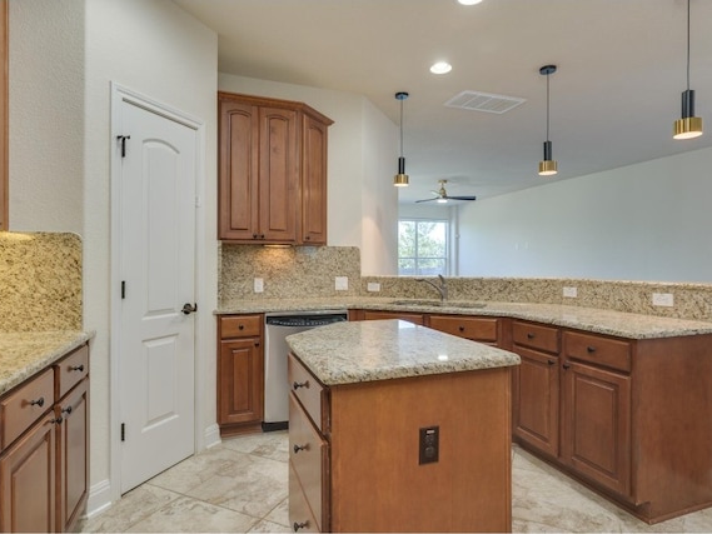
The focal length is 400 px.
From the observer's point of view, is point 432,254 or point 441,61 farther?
point 432,254

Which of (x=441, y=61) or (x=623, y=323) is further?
(x=441, y=61)

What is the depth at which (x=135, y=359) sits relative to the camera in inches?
89.7

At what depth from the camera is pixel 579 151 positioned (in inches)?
226

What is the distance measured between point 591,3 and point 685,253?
464cm

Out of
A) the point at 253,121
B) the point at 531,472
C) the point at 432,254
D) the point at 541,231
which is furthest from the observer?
the point at 432,254

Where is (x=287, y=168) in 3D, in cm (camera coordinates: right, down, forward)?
(-56, -81, 330)

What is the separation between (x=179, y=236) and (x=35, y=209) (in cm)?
74

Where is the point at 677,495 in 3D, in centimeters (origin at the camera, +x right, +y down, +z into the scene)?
(163, 116, 203)

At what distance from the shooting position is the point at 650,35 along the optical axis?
9.22 ft

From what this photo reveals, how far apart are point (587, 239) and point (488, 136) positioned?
3.36 meters

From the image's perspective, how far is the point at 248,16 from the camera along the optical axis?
2703 millimetres

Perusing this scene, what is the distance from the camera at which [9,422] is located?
124 cm

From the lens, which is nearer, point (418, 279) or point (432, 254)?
point (418, 279)

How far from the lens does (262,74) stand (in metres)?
3.52

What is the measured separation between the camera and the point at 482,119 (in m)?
4.57

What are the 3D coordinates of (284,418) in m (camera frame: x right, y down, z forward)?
(-0.54, 1.15, 3.07)

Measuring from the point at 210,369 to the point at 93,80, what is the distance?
6.09ft

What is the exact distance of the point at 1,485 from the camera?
120 centimetres

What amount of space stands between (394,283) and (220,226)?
1646 mm

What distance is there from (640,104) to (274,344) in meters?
4.21

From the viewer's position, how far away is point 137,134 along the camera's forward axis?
7.47 feet

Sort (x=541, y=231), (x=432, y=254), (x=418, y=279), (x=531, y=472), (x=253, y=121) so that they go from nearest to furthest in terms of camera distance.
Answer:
(x=531, y=472) < (x=253, y=121) < (x=418, y=279) < (x=541, y=231) < (x=432, y=254)
